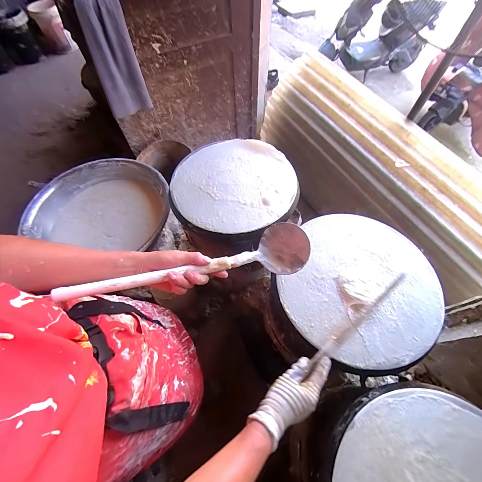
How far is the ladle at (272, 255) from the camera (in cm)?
40.8
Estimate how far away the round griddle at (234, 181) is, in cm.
73.3
